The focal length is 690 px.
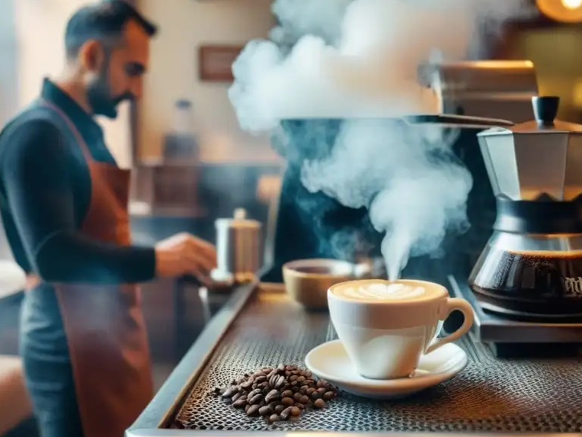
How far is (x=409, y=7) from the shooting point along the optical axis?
1.44 meters

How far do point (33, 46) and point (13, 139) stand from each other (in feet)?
9.53

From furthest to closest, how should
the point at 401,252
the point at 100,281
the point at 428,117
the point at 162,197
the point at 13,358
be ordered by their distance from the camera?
the point at 162,197 → the point at 13,358 → the point at 100,281 → the point at 401,252 → the point at 428,117

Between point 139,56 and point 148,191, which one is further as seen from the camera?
point 148,191

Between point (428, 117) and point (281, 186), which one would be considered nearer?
point (428, 117)

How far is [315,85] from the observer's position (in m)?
1.40

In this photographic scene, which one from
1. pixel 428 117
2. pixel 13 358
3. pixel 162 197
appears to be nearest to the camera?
pixel 428 117

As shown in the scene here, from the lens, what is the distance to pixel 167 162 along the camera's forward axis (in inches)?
164

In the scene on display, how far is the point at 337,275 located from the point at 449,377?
488 mm

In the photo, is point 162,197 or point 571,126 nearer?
point 571,126

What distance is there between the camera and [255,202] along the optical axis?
4210mm

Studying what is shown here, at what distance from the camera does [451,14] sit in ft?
5.05

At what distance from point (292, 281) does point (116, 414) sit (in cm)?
74

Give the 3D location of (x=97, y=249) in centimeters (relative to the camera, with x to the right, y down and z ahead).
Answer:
(-46, 7, 167)

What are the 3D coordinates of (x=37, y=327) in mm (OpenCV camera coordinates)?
(-628, 271, 1759)

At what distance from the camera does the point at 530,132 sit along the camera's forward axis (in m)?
0.94

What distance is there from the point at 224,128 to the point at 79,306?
2683 mm

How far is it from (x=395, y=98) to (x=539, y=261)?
58cm

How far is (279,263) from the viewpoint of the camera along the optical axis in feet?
5.14

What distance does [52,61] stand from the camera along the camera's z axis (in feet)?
14.3

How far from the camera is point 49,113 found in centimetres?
175

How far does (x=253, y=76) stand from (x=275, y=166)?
268 cm

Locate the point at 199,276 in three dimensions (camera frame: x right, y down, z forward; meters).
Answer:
(-0.24, 0.15, 1.84)
